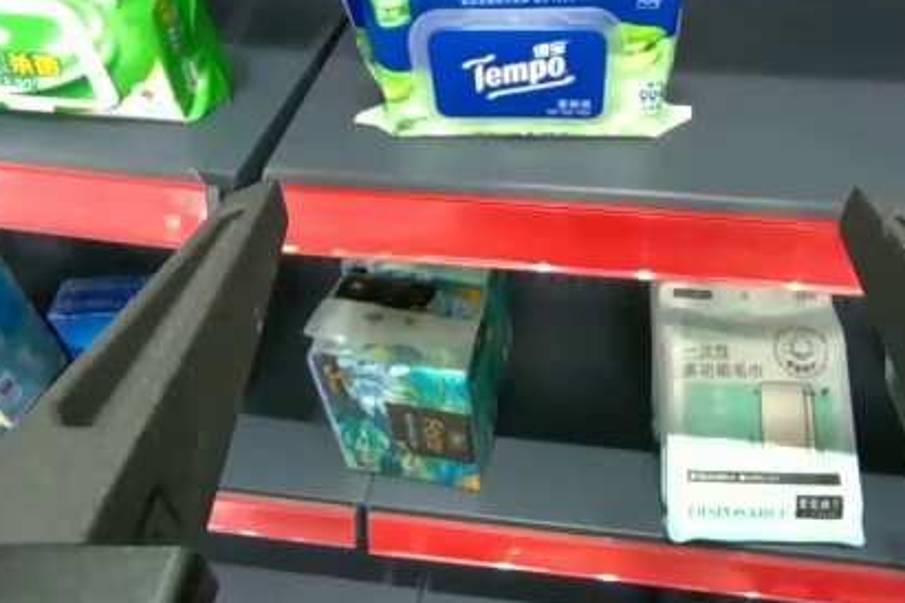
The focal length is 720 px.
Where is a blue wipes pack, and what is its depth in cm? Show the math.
Location: (518, 45)
Edge pixels: (358, 41), (675, 39)
Size in the image = √((675 − 358)² + (41 − 39)²) = 317 px
True size ≈ 17.7 cm
Distance = focal length × true size ÷ size in the image = 720 × 17.7 ÷ 317 = 40.2 cm
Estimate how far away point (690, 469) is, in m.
0.66
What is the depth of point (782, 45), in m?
0.52
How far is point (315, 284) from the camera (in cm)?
91.3
